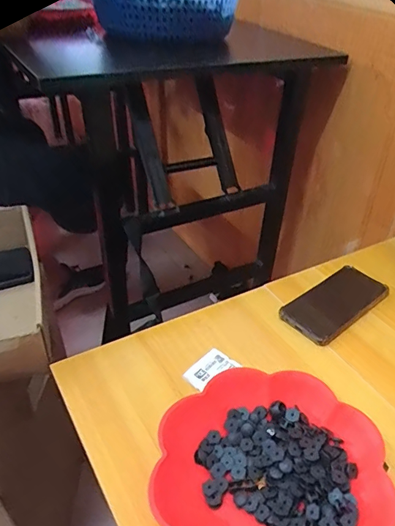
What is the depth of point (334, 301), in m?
0.597
